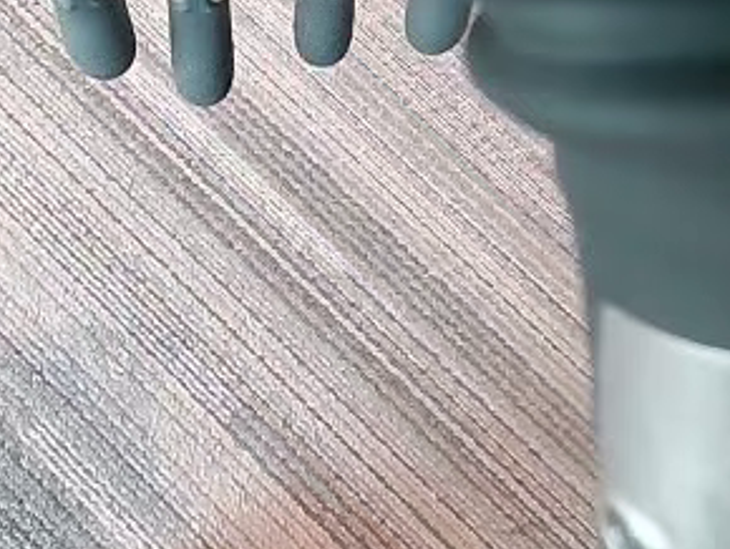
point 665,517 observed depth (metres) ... 0.07
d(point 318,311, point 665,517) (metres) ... 0.36
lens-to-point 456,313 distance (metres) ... 0.45
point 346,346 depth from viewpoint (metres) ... 0.42
